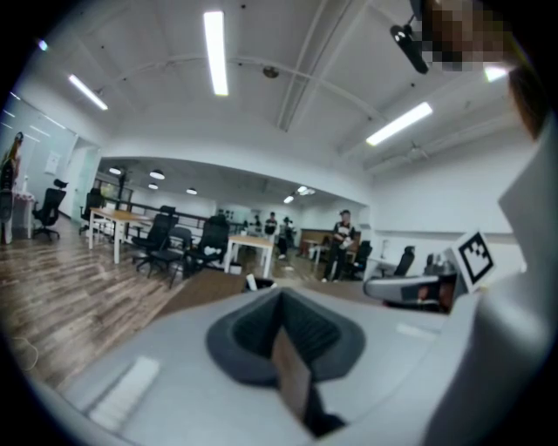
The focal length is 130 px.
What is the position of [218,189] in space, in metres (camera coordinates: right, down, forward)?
(-2.346, -1.288, 4.618)

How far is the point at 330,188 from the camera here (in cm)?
287.8

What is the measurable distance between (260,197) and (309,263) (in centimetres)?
302.8

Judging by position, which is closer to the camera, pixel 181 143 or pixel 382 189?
pixel 181 143

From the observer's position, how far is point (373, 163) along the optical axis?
107.86 inches

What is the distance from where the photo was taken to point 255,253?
462.4 cm

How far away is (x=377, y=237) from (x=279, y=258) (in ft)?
9.904

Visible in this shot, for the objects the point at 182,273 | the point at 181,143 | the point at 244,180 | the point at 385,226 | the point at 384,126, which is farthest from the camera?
the point at 244,180

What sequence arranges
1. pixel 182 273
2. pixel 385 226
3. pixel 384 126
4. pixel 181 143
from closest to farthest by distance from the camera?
pixel 384 126 < pixel 182 273 < pixel 181 143 < pixel 385 226

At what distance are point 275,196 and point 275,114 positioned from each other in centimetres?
299.9

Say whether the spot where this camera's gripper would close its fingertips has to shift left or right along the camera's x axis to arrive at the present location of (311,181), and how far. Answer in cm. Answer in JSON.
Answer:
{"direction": "right", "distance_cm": 68.7}

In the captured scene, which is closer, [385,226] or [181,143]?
[181,143]

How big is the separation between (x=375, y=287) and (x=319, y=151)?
339.8cm

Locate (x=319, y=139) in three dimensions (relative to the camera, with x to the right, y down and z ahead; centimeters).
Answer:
(96.6, -206.6, 284.4)

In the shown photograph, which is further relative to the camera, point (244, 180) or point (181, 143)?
point (244, 180)

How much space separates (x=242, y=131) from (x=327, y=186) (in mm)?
2287

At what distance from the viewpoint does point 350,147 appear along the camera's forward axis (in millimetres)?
2494

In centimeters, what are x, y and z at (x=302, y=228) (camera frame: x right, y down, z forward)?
(99.4, 23.5, 569.0)

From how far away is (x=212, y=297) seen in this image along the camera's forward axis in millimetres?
395

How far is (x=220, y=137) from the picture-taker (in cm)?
238.6

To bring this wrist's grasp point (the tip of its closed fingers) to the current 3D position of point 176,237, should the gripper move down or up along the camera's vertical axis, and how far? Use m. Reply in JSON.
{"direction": "down", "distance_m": 0.157}

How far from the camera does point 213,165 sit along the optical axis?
240.1 centimetres

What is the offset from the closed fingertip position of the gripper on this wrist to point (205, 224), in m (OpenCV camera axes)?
(-1.395, -0.035, 2.124)

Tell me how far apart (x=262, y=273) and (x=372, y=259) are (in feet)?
8.828

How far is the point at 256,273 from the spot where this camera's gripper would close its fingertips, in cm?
278.4

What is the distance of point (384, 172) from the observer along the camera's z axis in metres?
2.843

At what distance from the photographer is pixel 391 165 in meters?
2.470
